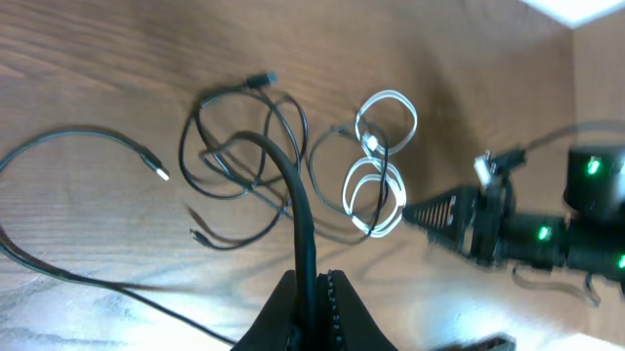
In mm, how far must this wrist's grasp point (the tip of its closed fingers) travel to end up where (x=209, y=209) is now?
293

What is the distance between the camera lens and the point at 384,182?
0.492 metres

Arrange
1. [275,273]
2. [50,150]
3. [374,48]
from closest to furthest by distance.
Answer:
1. [50,150]
2. [275,273]
3. [374,48]

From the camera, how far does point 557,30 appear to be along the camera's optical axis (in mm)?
800

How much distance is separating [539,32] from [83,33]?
91.2 centimetres

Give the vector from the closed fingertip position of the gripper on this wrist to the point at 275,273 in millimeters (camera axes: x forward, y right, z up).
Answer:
(303, -48, -89)

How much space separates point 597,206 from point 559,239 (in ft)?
0.149

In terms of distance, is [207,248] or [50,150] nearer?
[50,150]

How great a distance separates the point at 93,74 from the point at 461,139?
56.7 cm

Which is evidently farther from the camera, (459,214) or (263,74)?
(263,74)

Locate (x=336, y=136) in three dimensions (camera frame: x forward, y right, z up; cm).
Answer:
(45.3, 3.1, 5.6)

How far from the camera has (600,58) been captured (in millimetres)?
788

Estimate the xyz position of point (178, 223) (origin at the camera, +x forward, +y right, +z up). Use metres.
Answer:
(0.346, -0.149, -0.052)

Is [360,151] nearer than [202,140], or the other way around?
[202,140]

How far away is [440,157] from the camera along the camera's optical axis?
1.834ft

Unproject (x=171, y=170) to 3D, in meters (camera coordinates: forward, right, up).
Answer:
(0.345, -0.157, 0.006)

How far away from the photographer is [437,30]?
57.3 cm

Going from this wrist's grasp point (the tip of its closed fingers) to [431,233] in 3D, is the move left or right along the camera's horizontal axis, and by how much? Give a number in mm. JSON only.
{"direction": "right", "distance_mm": 127}

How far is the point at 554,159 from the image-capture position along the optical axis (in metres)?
0.756

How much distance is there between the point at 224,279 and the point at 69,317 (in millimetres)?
145

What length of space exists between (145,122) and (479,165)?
382mm

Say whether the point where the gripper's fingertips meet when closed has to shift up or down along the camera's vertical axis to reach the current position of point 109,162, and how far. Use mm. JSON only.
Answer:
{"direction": "up", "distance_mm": 48}

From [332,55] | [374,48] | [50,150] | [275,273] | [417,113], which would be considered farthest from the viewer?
[417,113]

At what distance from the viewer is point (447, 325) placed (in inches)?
21.50

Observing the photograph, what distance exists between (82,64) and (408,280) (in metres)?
0.510

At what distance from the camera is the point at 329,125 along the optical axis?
44.9 centimetres

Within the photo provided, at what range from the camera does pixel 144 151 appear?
333mm
